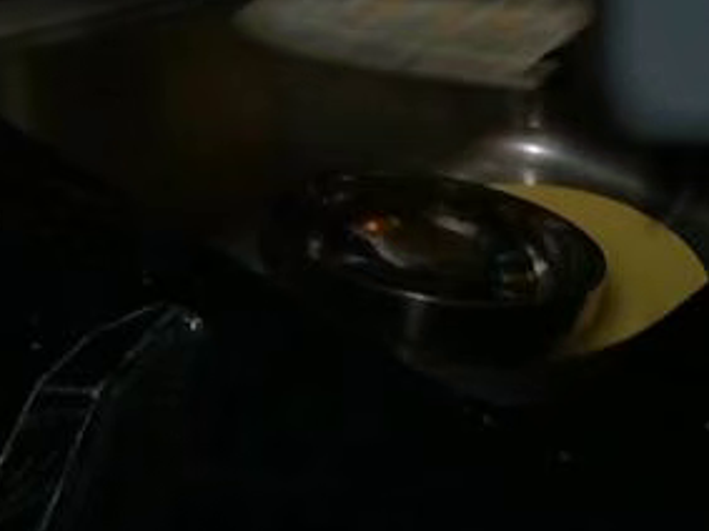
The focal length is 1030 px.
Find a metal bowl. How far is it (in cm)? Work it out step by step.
Location: (459, 269)
Endpoints: (278, 203), (578, 323)
Size in pixels = √((578 − 278)² + (323 − 203)²) = 323 px
Real size ≈ 16.5 cm
Depth = focal length × real size / size in pixels = 1030 × 16.5 / 323 = 52.6 cm
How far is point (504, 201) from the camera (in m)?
0.550
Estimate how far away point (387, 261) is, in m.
0.509
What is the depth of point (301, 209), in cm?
52.9
